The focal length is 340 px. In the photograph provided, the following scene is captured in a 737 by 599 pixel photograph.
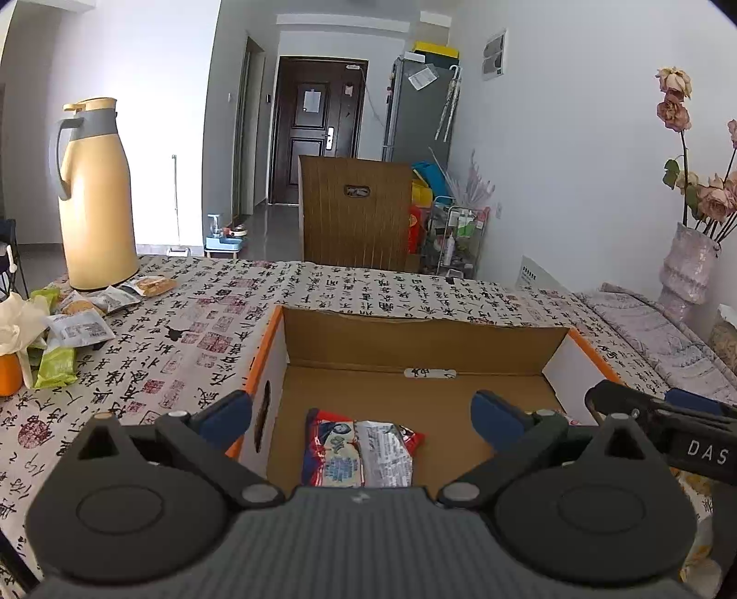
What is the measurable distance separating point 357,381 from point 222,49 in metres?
2.959

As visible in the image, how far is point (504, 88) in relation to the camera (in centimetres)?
164.0

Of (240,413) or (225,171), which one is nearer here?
(240,413)

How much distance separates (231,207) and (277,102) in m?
1.922

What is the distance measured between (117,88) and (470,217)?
2.910 metres

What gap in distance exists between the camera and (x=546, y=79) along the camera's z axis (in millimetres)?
1186

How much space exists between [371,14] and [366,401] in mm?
4534

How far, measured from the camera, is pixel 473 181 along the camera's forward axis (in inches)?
86.24

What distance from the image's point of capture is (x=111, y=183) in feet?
1.330

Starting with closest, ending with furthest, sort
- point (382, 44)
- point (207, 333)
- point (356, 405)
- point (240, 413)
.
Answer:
point (240, 413) → point (356, 405) → point (207, 333) → point (382, 44)

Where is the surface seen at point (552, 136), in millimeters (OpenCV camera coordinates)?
(844, -761, 1220)

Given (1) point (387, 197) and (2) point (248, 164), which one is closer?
(1) point (387, 197)

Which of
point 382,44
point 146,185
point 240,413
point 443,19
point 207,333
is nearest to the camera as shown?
point 240,413

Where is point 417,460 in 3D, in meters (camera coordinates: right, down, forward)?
(0.046, 0.125, 0.262)

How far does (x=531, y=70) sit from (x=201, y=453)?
1984mm

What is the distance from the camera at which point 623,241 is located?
842 mm

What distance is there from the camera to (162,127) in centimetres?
208.0

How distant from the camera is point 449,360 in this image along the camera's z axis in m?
0.361

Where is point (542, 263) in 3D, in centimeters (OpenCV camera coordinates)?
(78.6, -19.6, 135.1)

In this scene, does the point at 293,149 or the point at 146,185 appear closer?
the point at 146,185

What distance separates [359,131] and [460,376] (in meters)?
4.516

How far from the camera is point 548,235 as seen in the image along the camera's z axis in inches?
51.18

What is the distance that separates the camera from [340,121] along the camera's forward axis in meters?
4.117
